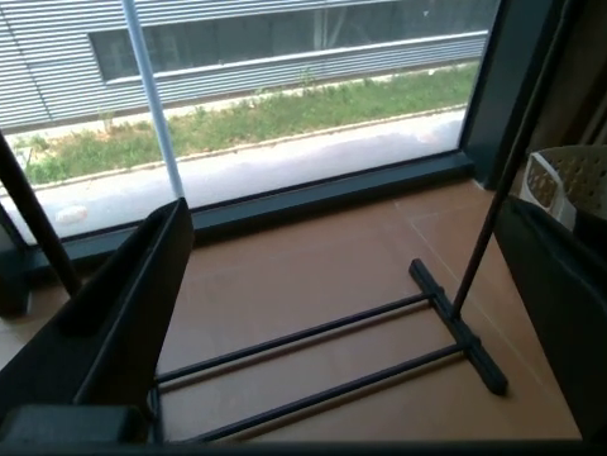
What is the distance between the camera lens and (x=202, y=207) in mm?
1443

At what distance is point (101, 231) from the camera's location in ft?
4.492

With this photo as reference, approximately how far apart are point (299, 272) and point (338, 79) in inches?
25.03

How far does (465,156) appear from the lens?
5.578ft

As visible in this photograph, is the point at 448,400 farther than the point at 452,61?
No

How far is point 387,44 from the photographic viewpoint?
129.7cm

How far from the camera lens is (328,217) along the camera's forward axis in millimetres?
1516

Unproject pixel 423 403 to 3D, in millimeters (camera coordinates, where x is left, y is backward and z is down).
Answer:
(-291, -988, 425)

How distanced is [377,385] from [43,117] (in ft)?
3.630

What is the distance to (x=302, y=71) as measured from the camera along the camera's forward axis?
4.146 feet

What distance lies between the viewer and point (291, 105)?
134.7cm

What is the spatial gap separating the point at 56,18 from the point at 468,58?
1.269 metres

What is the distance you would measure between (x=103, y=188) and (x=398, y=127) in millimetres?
1094

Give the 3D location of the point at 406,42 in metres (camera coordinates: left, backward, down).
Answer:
(-0.334, -1.322, -0.599)

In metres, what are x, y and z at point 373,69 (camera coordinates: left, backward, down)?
(-0.232, -1.347, -0.521)

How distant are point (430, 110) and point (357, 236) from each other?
0.585 meters

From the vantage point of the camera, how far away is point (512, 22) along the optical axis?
4.214ft

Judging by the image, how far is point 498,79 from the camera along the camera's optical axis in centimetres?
141.8

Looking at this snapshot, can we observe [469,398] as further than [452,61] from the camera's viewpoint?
No

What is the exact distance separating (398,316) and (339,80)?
2.507 ft
